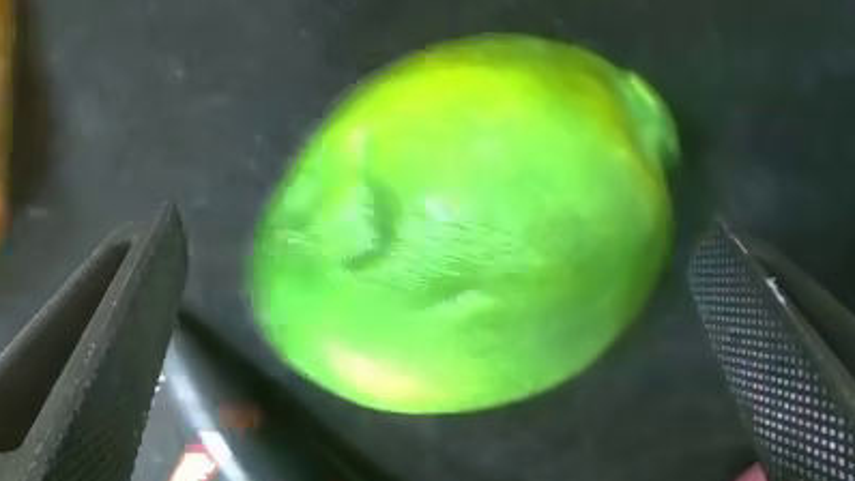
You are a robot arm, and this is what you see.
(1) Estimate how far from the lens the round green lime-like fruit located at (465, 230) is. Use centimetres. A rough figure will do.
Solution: Approximately 10 centimetres.
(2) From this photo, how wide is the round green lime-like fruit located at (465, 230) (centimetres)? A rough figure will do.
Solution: About 6 centimetres across.
